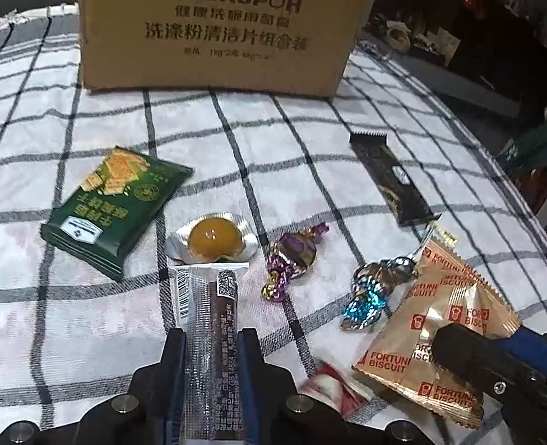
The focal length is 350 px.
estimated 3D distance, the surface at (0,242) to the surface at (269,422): 165 millimetres
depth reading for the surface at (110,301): 142 millimetres
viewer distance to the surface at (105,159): 186 millimetres
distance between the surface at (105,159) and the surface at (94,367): 122 millimetres
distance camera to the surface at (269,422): 71 millimetres
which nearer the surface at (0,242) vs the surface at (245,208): The surface at (0,242)
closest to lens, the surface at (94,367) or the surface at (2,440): The surface at (2,440)
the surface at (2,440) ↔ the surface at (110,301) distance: 98 millimetres
